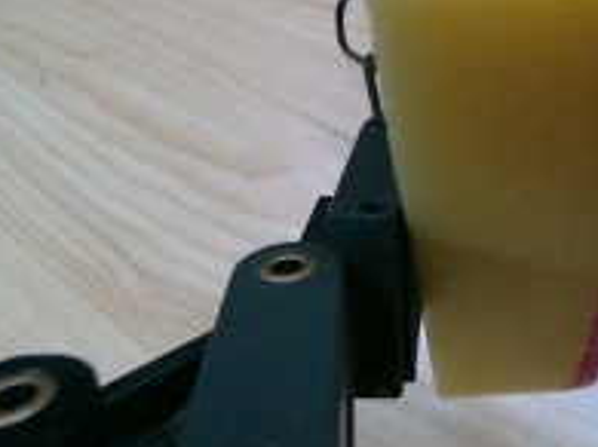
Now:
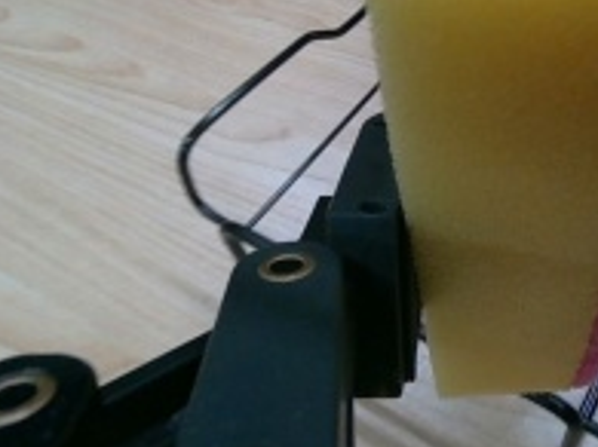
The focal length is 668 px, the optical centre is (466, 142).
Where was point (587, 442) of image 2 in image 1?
out of view
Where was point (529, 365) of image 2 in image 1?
on the gripper
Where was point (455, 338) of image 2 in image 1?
on the gripper
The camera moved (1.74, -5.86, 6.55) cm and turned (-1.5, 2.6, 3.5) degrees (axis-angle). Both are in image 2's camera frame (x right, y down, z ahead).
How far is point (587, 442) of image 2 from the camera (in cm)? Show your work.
Same point in image 1: out of view, so can't triangulate
Depth by eye ≈ 18.5 cm
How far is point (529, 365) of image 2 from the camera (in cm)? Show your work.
Same point in image 1: it moves with the camera, so can't triangulate
Depth by eye ≈ 9.9 cm
